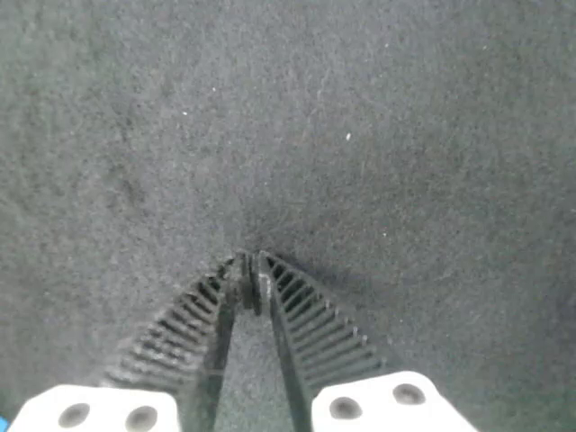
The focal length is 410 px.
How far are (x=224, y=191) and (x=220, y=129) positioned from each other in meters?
0.018

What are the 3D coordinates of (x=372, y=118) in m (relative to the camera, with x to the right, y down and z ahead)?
(0.026, -0.027, 0.118)

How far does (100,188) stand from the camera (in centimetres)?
12.4

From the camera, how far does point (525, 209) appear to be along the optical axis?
0.391 ft

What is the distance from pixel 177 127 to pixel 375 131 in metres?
0.058

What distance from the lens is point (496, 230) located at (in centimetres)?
12.0

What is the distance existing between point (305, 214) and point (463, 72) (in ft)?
0.196

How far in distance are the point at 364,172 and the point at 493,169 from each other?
0.120 ft

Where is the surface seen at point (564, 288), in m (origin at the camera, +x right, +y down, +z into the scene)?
(0.084, 0.023, 0.121)

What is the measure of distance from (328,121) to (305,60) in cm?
1.9

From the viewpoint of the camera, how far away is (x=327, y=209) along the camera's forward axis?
0.401 ft

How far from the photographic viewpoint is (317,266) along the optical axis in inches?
4.90

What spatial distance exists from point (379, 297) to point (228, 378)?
5.4 centimetres

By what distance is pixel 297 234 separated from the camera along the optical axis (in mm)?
123

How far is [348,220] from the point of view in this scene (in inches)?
4.81

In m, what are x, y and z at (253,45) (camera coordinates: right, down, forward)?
(-0.008, -0.047, 0.118)

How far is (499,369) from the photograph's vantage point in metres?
0.126

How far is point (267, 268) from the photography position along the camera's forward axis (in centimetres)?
11.5
